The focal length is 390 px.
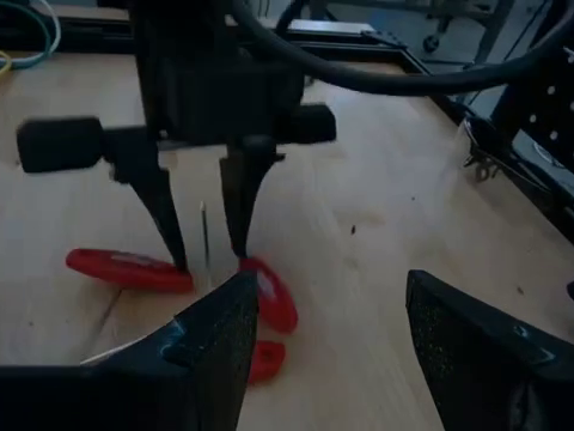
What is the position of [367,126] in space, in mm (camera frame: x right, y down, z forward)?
(96, -106, 461)

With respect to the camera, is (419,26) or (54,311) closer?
(54,311)

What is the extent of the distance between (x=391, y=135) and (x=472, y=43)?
312.0 centimetres

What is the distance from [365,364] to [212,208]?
17.2 centimetres

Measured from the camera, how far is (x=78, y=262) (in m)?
0.251

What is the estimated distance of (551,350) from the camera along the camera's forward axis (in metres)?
0.061

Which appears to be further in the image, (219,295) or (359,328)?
(359,328)

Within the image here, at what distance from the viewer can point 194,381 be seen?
2.27 inches

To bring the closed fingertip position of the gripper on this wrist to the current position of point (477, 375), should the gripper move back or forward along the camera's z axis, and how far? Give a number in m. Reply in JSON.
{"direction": "back", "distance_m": 0.039}

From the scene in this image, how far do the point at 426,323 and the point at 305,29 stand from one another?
2.108ft

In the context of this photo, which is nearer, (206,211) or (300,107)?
(300,107)

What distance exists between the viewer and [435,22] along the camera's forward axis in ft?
10.044

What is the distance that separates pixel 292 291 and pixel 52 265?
16.6cm

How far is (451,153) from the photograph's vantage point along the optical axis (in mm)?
440

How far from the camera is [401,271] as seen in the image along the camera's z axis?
0.301 m

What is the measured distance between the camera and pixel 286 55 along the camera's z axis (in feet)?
0.481

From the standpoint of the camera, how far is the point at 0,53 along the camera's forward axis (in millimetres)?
459

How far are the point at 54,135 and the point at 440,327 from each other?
0.661ft

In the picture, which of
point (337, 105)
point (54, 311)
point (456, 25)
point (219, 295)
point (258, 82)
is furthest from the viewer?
point (456, 25)

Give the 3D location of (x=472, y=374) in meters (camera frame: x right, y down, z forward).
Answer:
(0.035, 0.030, 0.071)

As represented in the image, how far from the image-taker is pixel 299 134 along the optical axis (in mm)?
259

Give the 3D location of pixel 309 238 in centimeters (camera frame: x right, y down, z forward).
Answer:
(1.8, 1.9, 31.4)

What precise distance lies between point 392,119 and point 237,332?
45.2cm

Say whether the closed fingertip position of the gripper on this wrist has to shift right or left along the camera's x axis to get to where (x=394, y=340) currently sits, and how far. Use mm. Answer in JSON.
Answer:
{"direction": "right", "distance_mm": 58}

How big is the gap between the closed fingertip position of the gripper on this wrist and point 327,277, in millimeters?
181

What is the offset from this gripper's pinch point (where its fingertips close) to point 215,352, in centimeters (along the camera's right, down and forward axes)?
(-2.5, 0.5, -4.2)

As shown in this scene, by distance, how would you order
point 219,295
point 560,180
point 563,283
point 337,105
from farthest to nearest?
1. point 337,105
2. point 560,180
3. point 563,283
4. point 219,295
